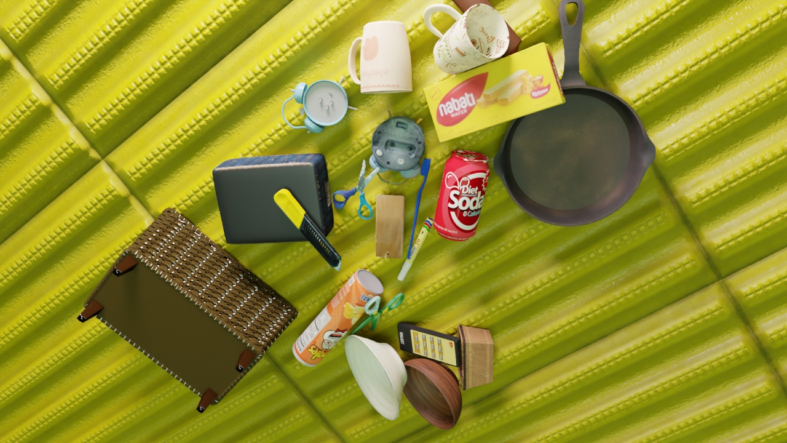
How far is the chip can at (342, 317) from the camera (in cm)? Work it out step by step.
Edges: (374, 275), (298, 361)
True span parallel to the image plane ≈ 21.7 cm
Apparent span = √((374 - 298)² + (361 - 275)²) = 115 px
Focal length ≈ 560 px
Distance = focal length × true span / apparent span = 560 × 21.7 / 115 = 105.7 cm
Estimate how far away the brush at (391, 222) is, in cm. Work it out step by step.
Edges: (389, 194), (389, 258)
True span parallel to the image plane ≈ 11.3 cm
Apparent span = 258 - 194 = 64 px
Distance = focal length × true span / apparent span = 560 × 11.3 / 64 = 98.9 cm
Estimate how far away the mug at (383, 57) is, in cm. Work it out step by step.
Edges: (380, 20), (380, 93)
True span parallel to the image plane ≈ 11.5 cm
Apparent span = 93 - 20 = 73 px
Distance = focal length × true span / apparent span = 560 × 11.5 / 73 = 88.2 cm
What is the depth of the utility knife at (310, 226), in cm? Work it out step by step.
Edges: (277, 191), (339, 269)
True span parallel to the image plane ≈ 16.9 cm
Apparent span = √((339 - 277)² + (269 - 191)²) = 100 px
Distance = focal length × true span / apparent span = 560 × 16.9 / 100 = 94.6 cm
